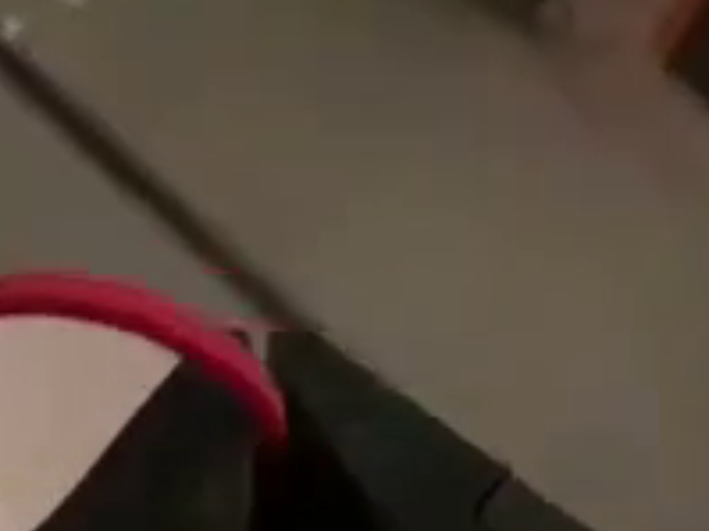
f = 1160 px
- Camera-to-point at (646, 497) range?
Options: 4.37 meters | 1.92 meters | 2.89 meters | 6.59 meters
- 1.92 meters
- From the camera's point of view, is the point at (493, 497) or the point at (493, 447) farther away?
Options: the point at (493, 497) | the point at (493, 447)
- the point at (493, 447)
- Which is the closer of the two, the point at (464, 525) or the point at (297, 130)?
Options: the point at (464, 525) | the point at (297, 130)
- the point at (464, 525)
